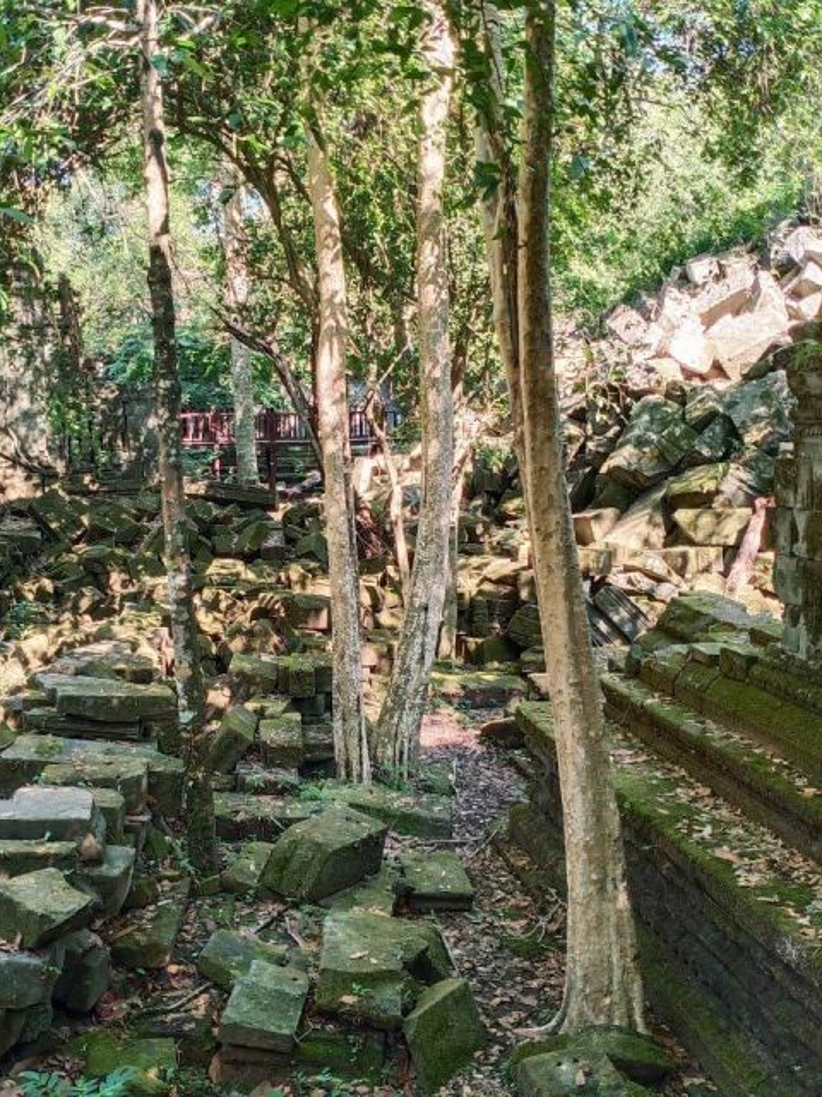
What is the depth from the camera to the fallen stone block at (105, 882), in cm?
502.7
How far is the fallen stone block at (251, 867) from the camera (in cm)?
605.5
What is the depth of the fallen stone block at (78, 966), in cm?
448.4
